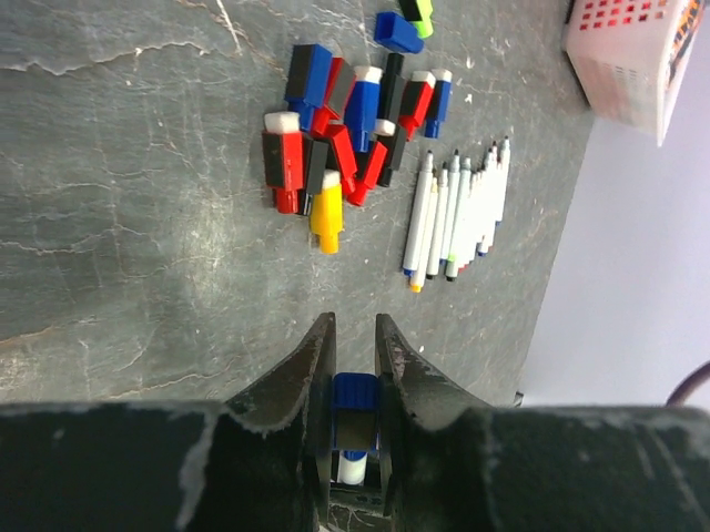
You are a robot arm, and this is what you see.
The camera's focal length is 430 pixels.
Report the depth value at pixel <362, 330>. Reply in plain English.
=> The depth is 28 centimetres.
I need the depth offset of pixel <395, 292> relative to pixel <273, 358>, please. Reply in plain English.
=> It's 9 centimetres farther away.
Which one is farther, camera-wise: pixel <459, 32> or pixel <582, 118>? Reply in plain English.
=> Pixel <582, 118>, by depth.
Is pixel <396, 279> nearer than 20 centimetres to the camera or not? (Y/N)
=> N
